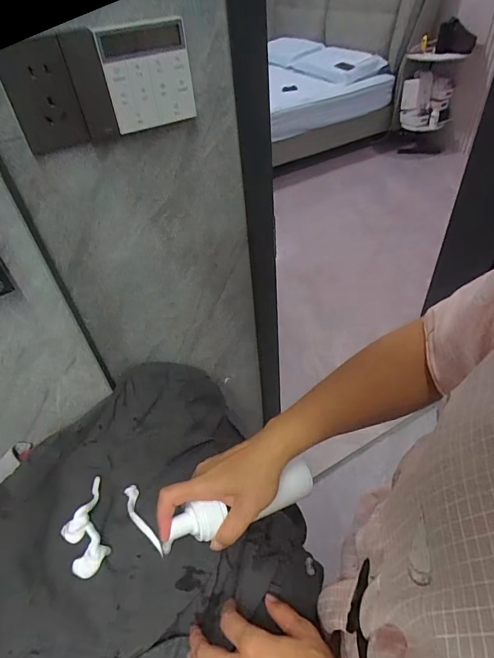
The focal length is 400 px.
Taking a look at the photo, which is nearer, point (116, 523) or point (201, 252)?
point (116, 523)

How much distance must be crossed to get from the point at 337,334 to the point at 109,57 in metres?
1.534

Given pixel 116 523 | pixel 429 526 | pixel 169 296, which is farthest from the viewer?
pixel 169 296

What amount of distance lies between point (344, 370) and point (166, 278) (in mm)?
278

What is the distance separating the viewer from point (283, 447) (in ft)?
1.259

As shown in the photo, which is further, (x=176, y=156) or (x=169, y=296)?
(x=169, y=296)

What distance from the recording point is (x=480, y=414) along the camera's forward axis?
209 millimetres

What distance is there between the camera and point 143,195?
1.520ft

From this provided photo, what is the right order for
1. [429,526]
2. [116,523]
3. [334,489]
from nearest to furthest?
1. [429,526]
2. [116,523]
3. [334,489]

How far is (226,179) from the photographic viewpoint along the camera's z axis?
0.498m

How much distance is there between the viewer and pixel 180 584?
1.311 feet

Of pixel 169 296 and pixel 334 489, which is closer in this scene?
pixel 169 296

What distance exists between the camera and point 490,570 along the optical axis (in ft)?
0.546

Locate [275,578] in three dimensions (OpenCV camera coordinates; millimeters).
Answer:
(29, 259, 413)

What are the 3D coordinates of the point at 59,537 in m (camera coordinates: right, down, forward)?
(-0.192, 0.214, 0.408)

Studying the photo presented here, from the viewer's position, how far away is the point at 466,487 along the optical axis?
7.57 inches

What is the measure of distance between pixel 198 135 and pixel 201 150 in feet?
0.056

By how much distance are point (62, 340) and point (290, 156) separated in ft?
8.430

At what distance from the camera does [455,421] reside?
224 millimetres

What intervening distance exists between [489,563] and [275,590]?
0.985ft

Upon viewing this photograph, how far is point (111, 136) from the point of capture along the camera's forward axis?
40.2 centimetres

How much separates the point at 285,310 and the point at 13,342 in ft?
4.894

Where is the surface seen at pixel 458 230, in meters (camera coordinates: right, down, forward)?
(0.673, -0.312, 1.265)
